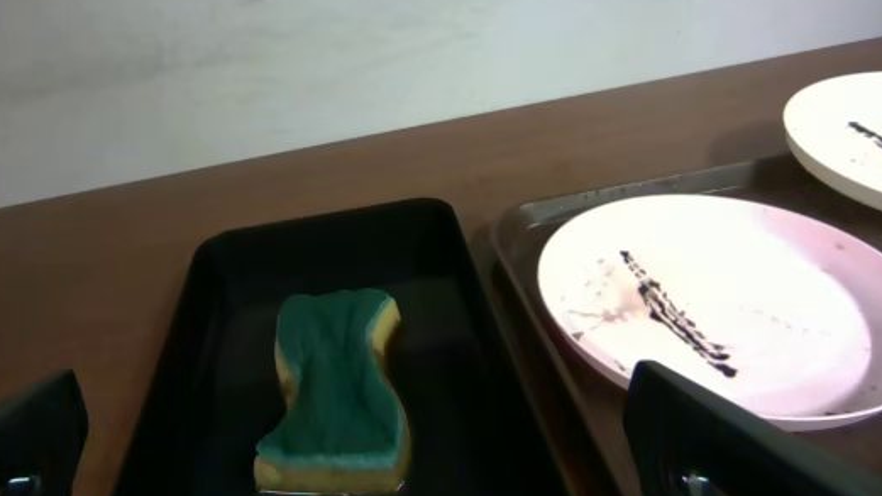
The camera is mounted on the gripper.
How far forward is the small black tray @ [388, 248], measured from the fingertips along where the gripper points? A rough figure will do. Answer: Estimated 28 centimeters.
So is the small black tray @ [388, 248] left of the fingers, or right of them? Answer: For the small black tray @ [388, 248], it's right.
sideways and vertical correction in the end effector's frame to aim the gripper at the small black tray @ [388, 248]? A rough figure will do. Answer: The gripper should go 2 centimeters to the right and 14 centimeters down.
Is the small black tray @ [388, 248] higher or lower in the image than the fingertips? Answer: In the image, the small black tray @ [388, 248] appears higher than the fingertips.
